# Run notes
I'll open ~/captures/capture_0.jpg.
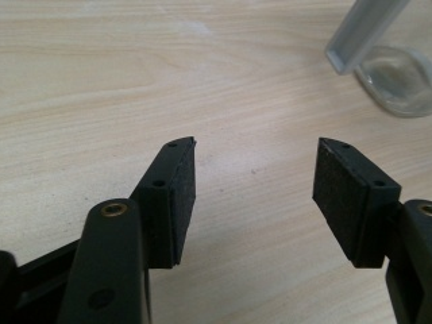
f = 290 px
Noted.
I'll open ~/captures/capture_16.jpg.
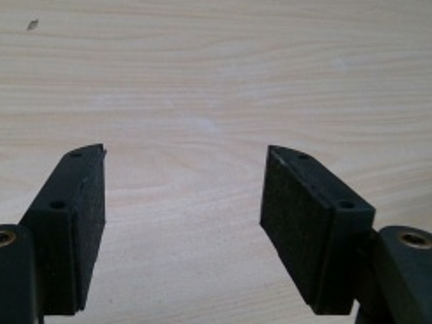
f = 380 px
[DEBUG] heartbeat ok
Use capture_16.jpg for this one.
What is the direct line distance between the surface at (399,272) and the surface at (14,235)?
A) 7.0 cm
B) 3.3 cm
A
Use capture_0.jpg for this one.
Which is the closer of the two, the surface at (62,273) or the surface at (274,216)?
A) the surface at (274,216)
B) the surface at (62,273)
B
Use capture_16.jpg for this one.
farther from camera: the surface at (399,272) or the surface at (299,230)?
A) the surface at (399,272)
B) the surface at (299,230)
B
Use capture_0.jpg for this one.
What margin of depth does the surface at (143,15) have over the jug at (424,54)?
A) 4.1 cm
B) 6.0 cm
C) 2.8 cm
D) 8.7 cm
A
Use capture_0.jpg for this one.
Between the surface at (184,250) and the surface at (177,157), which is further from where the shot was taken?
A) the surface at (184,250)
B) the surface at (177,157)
A
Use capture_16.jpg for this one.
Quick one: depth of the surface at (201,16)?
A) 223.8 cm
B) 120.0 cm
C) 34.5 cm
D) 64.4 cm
C
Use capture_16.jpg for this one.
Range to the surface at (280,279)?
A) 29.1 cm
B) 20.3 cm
B
